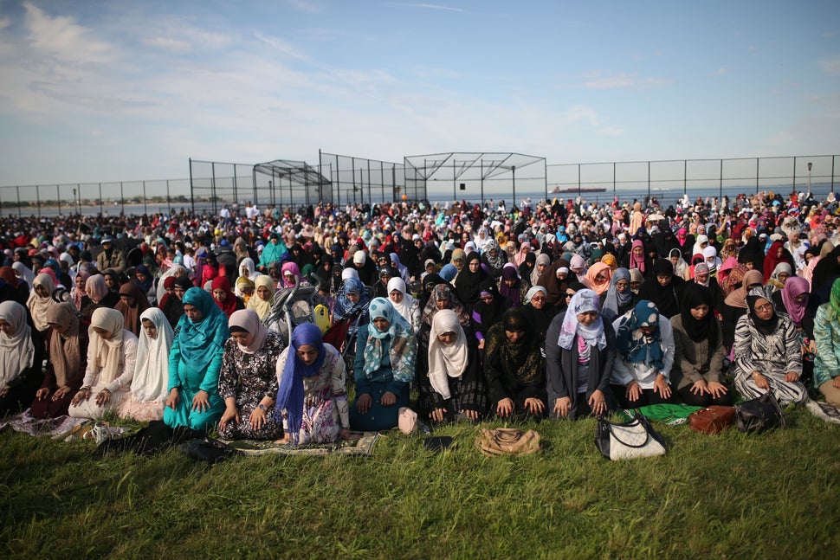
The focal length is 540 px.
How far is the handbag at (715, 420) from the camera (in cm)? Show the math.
Opposite edges: (688, 418), (734, 418)
Actual span ≈ 37.6 cm
Span in the image = 734 − 688 = 46 px
Depth = focal length × actual span ÷ span in the image = 540 × 37.6 ÷ 46 = 441.4 cm
